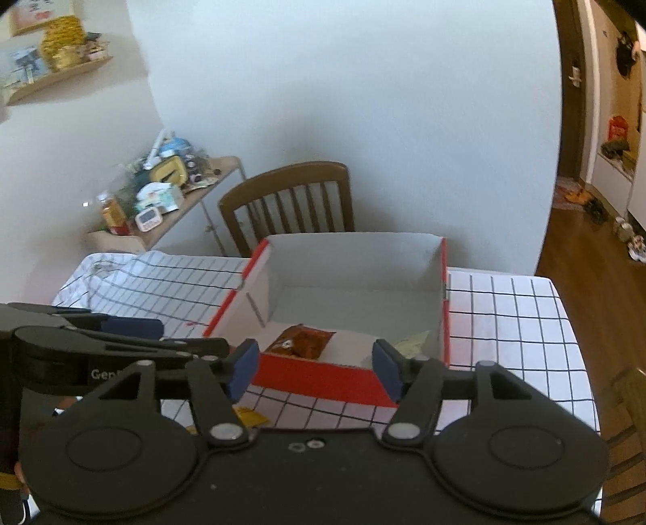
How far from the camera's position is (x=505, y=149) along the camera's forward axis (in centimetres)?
85.8

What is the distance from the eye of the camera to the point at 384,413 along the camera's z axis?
0.33m

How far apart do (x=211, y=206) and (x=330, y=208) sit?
441 mm

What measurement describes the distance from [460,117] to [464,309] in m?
0.78

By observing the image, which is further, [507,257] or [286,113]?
[507,257]

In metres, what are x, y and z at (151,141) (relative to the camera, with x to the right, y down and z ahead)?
(-0.733, -0.589, 1.095)

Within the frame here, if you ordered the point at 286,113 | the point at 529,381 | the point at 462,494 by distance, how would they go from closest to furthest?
1. the point at 462,494
2. the point at 529,381
3. the point at 286,113

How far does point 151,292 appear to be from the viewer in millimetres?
636

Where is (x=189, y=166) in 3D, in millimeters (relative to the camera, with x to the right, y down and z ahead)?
(-526, -447, 1108)

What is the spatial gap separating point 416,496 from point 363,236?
41.3 centimetres

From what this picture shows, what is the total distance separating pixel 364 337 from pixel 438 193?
85.5cm

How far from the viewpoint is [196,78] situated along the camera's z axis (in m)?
0.97

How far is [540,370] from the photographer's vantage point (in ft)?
1.01

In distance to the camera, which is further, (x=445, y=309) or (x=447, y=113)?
(x=447, y=113)

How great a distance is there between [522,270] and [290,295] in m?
1.19

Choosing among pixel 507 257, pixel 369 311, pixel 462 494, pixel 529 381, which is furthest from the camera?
pixel 507 257

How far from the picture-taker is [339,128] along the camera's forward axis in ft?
3.31

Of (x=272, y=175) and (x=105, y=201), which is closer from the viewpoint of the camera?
(x=105, y=201)

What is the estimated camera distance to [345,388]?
1.049 feet

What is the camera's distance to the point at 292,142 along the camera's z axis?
1.09 metres

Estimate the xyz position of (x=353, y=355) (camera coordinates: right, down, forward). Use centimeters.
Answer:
(5.1, 11.2, 40.8)

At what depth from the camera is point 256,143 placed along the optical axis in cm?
113.0

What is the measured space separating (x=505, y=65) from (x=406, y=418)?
43.68 inches
